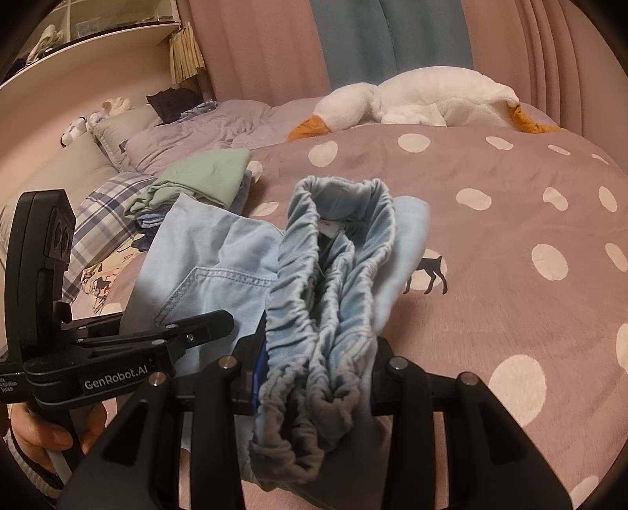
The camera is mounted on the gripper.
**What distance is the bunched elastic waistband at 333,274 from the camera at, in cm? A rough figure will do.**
11 centimeters

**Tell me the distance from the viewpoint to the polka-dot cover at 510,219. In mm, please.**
295 millimeters

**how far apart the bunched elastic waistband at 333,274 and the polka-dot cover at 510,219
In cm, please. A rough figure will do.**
37 centimeters

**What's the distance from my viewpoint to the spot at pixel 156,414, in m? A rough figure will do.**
0.05 meters

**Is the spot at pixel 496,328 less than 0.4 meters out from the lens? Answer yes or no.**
yes

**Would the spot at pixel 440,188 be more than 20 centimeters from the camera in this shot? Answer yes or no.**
yes

